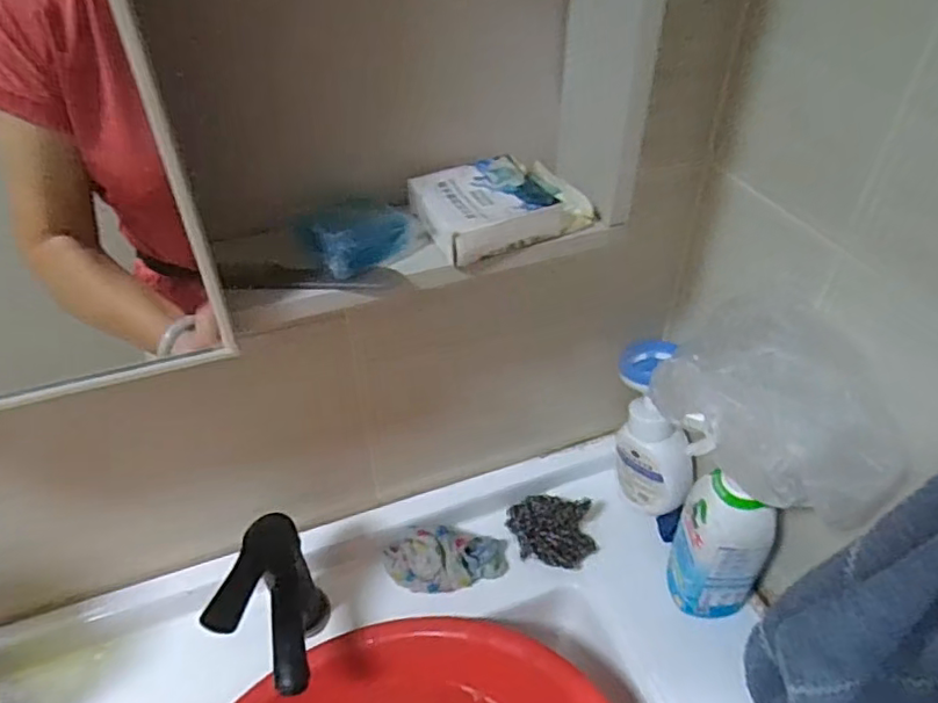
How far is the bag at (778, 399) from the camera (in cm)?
47.0
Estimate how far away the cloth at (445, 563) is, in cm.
65.7
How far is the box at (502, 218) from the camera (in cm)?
43.9
